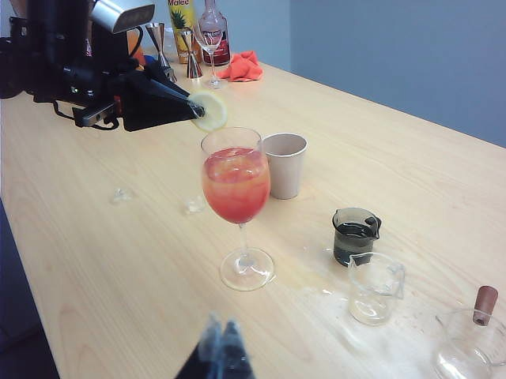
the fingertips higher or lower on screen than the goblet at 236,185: Lower.
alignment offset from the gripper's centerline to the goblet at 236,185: Left by 1.8 centimetres, down by 10.8 centimetres.
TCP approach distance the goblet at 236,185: 25.1 centimetres.
